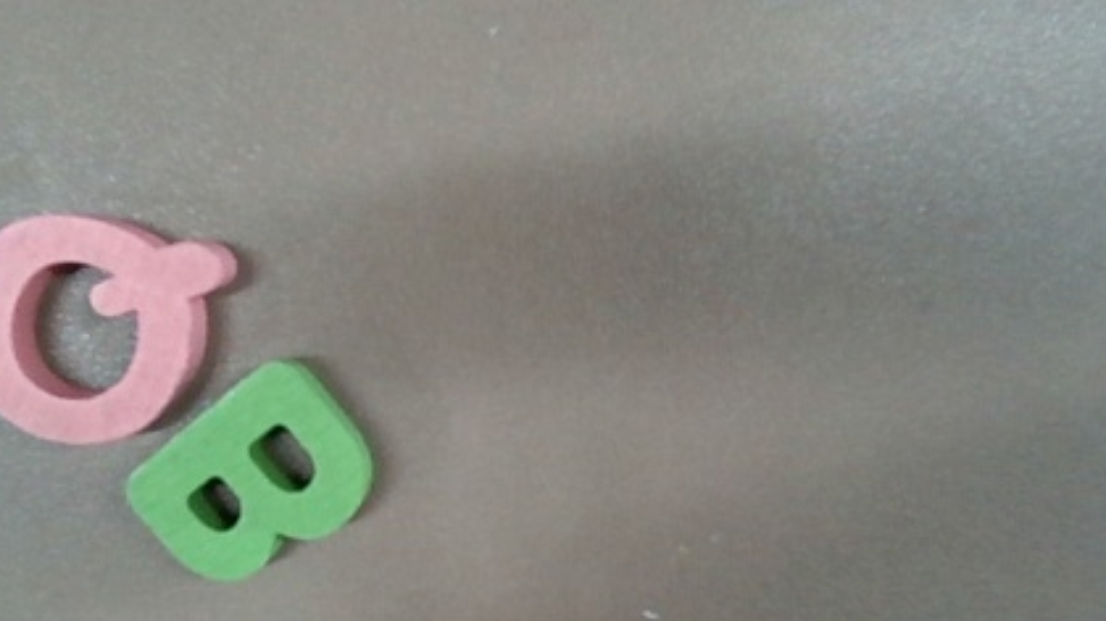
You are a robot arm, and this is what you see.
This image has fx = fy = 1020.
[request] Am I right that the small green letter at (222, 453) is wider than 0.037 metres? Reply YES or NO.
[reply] NO.
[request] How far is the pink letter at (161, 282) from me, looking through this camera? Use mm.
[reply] 140 millimetres.
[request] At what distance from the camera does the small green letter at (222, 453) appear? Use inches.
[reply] 6 inches.
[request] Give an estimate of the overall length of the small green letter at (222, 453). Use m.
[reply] 0.03 metres.
